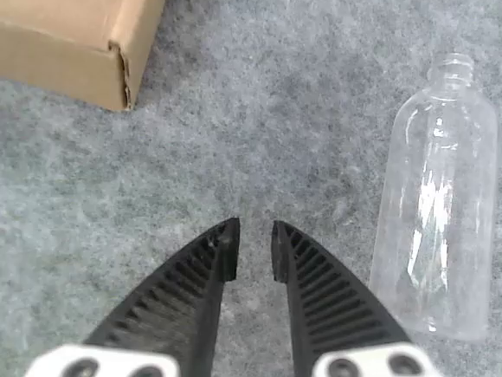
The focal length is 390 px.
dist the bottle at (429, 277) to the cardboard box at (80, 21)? approximately 15.9cm
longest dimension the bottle approximately 13.2cm
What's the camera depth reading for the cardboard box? approximately 9.9cm
